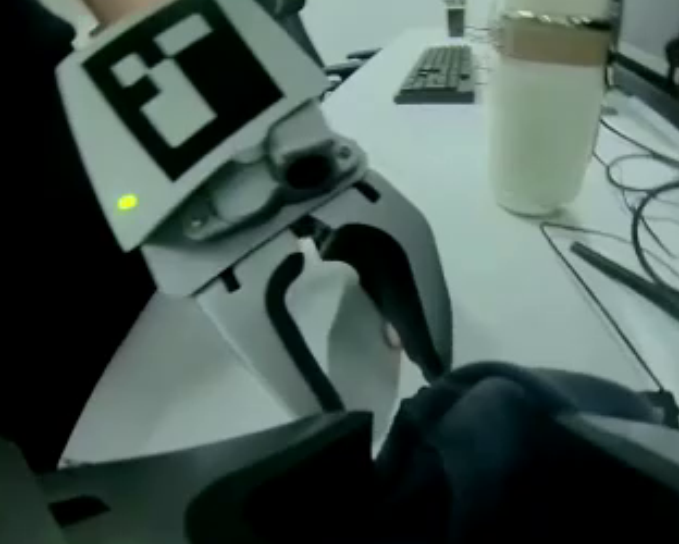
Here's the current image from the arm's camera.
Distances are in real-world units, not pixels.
how far the spot at (412, 159) from the spot at (556, 294)
Answer:
0.226 meters.
What's the range from the camera to the spot at (582, 240)?
Answer:
0.206 meters.
How far does the spot at (331, 196) lie from the point of view of this shot?
Answer:
0.153 meters.
How far back from the lens is the spot at (436, 57)?
Answer:
0.613 meters.
Is the spot at (597, 149) or the spot at (556, 294) the nearer one?
Answer:
The spot at (556, 294).
Work out how far the spot at (623, 260) is from the camera's viewpoint.
Answer:
0.180 meters.
How far off is the spot at (412, 159) from whoever took this picture?
Answer:
0.346 meters.
